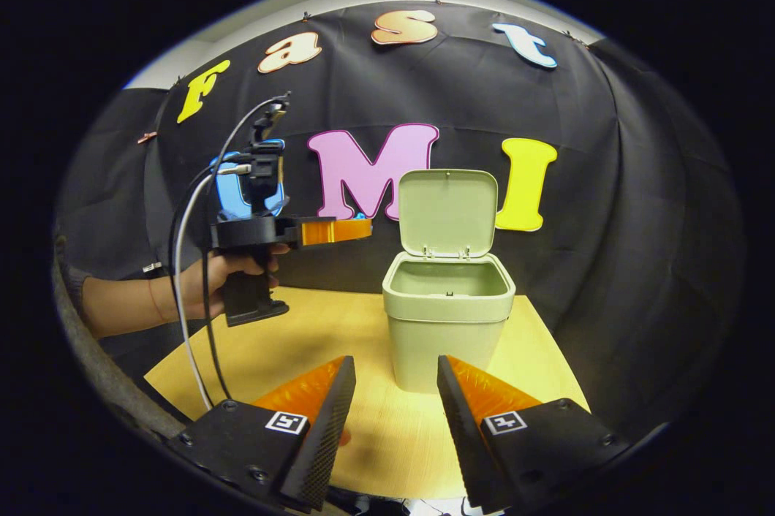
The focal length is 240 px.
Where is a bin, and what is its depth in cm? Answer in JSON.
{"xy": [447, 310], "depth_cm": 31.6}
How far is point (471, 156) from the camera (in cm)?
51.6
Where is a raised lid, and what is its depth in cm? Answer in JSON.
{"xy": [447, 210], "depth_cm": 43.3}
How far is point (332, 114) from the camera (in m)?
0.489
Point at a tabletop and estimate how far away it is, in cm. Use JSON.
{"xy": [295, 340], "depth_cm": 57.8}
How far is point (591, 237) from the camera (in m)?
0.566
